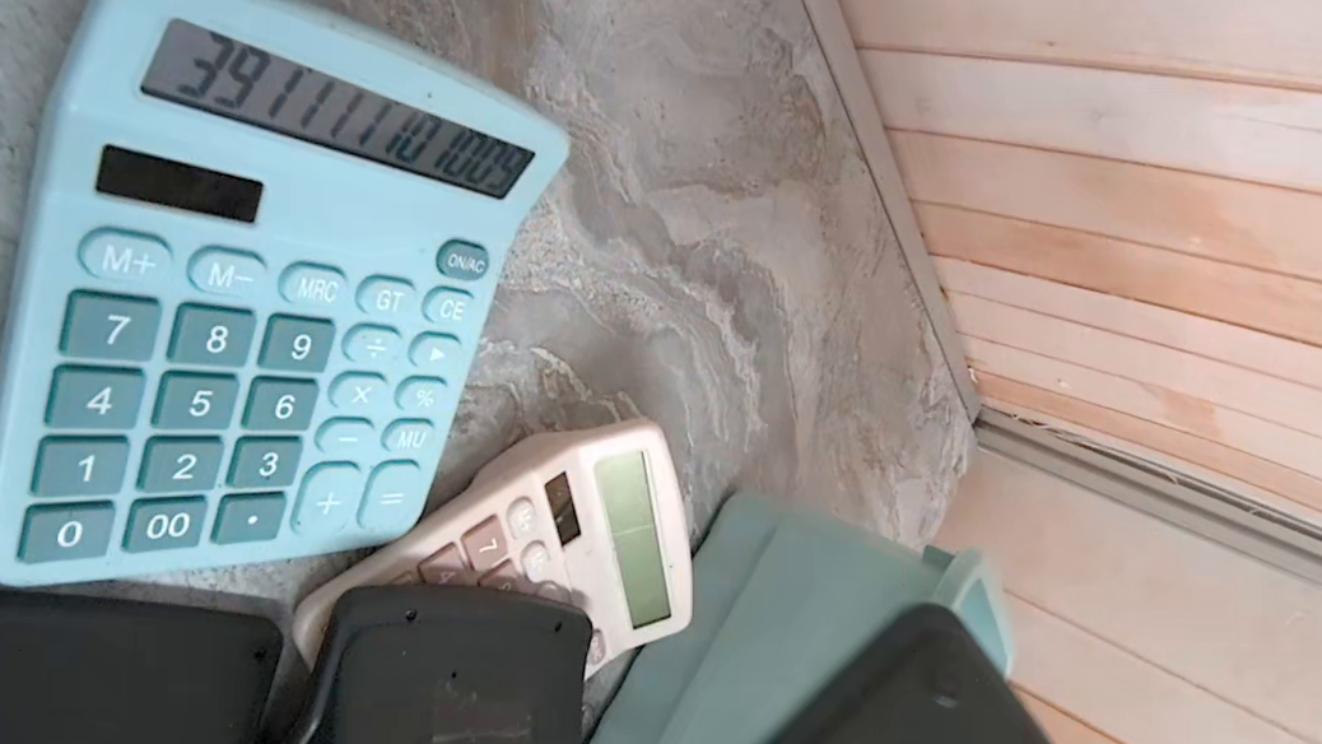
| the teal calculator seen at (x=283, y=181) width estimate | 11.7 cm. |
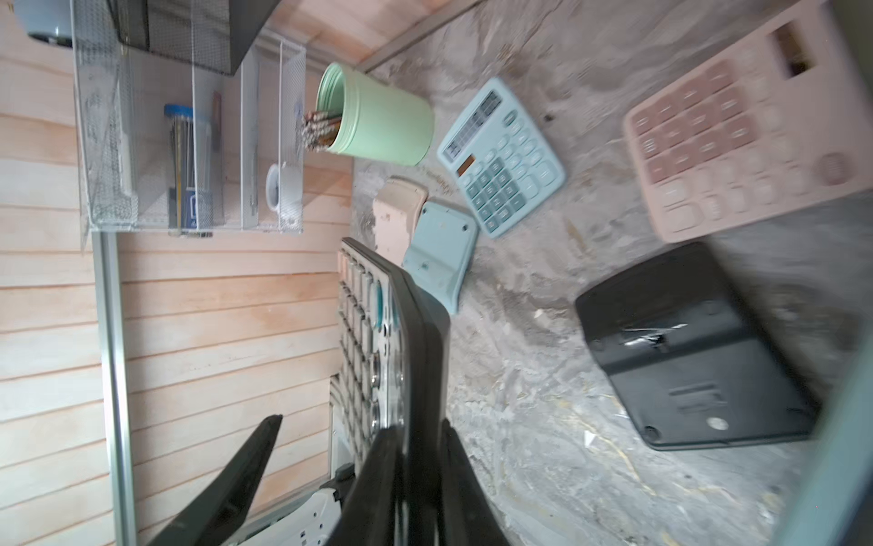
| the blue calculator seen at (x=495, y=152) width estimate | 12.0 cm. |
